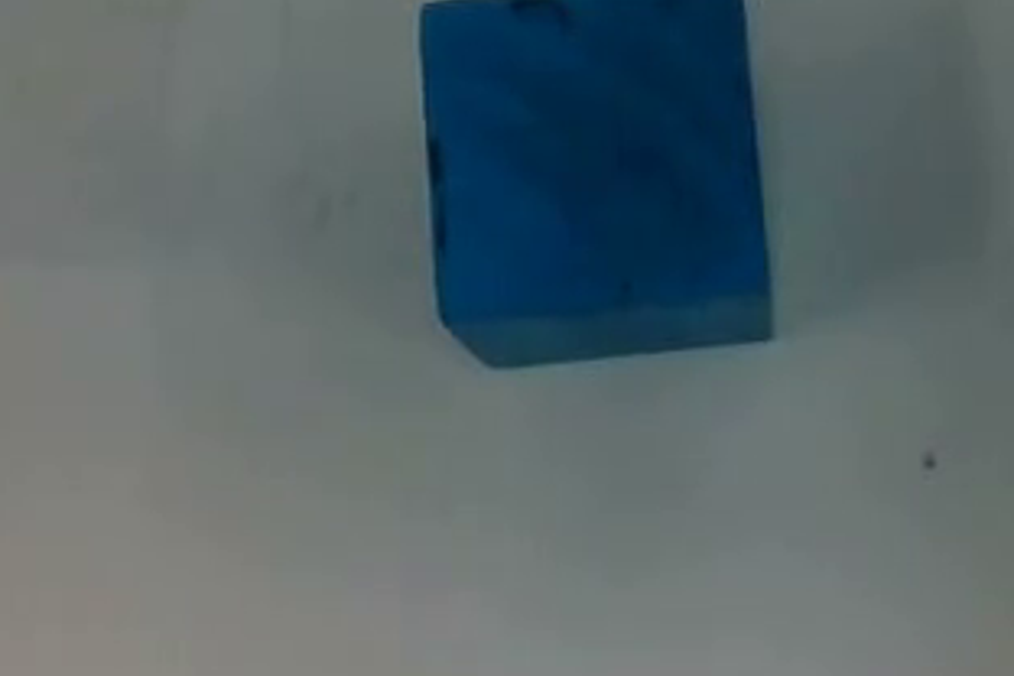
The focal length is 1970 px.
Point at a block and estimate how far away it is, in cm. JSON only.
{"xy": [586, 112], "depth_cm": 29.9}
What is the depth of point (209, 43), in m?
0.35
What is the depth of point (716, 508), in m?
0.34
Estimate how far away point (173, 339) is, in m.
0.35
